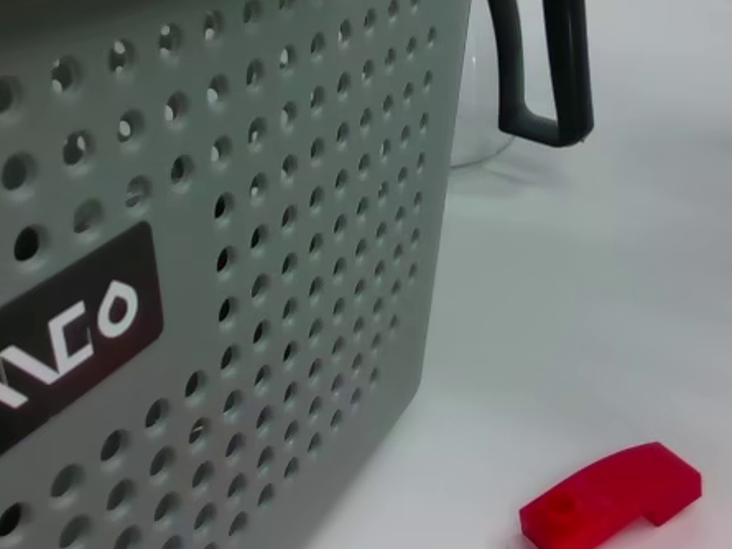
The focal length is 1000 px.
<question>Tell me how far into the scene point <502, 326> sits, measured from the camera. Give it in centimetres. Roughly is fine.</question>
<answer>35 cm.</answer>
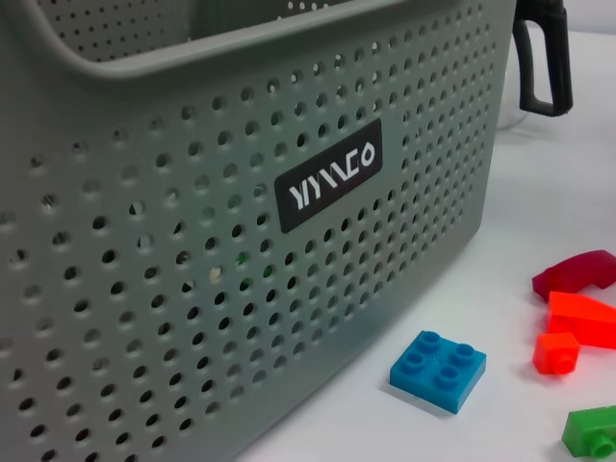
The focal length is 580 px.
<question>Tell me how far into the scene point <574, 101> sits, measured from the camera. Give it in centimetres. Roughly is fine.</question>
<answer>57 cm.</answer>
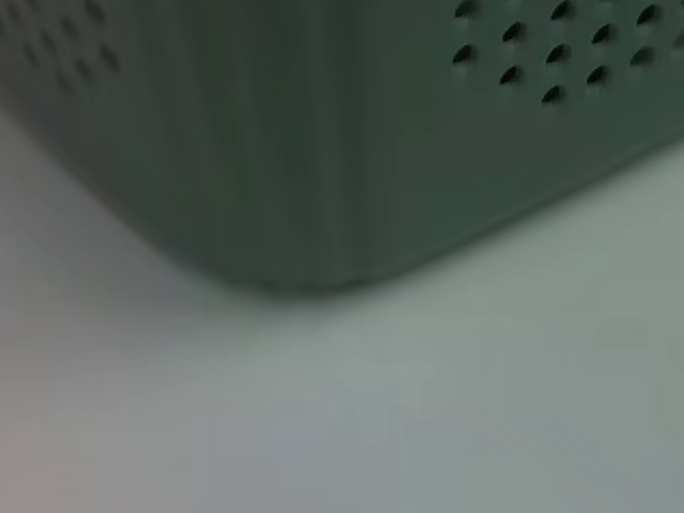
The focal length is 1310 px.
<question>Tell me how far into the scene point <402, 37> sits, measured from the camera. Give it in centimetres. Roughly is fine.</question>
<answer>21 cm.</answer>
